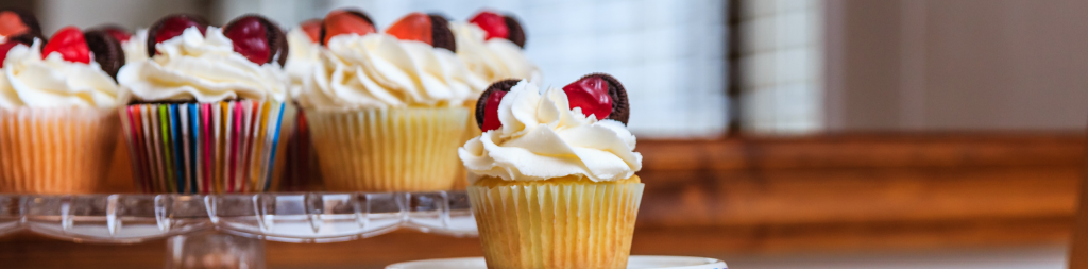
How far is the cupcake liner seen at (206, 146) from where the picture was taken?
~562 millimetres
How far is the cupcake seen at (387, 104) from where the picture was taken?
~596 millimetres
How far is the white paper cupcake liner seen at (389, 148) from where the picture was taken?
~609 millimetres
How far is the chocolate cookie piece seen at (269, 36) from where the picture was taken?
~577 millimetres
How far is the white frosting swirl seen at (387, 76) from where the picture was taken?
~589 millimetres
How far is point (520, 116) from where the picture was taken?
~471 millimetres
